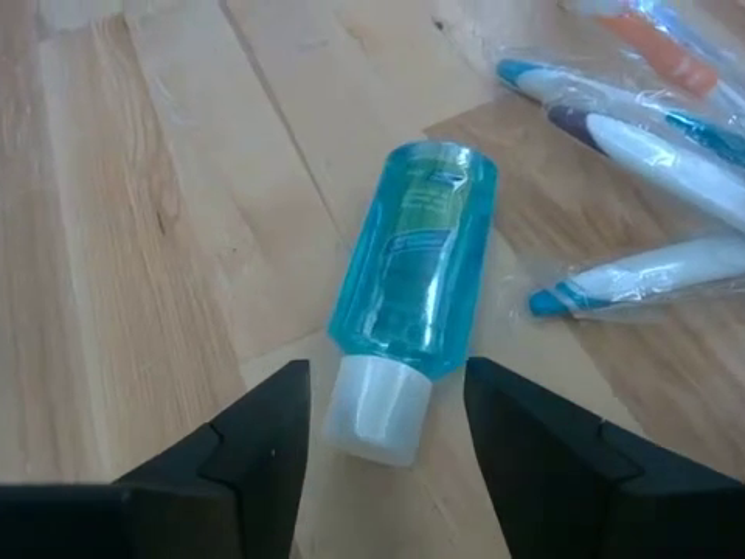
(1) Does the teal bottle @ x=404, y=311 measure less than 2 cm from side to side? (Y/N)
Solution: N
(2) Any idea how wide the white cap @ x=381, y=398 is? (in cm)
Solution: Side to side, the width of the white cap @ x=381, y=398 is about 2.2 cm.
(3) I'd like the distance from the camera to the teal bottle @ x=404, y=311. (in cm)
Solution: The camera sees the teal bottle @ x=404, y=311 at a depth of 12.2 cm.
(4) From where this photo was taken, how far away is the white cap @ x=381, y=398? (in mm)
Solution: Looking through the camera, the white cap @ x=381, y=398 is about 113 mm away.
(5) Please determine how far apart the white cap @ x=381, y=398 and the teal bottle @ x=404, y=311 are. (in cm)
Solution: Measured point to point, the white cap @ x=381, y=398 and the teal bottle @ x=404, y=311 are 2.2 cm apart.
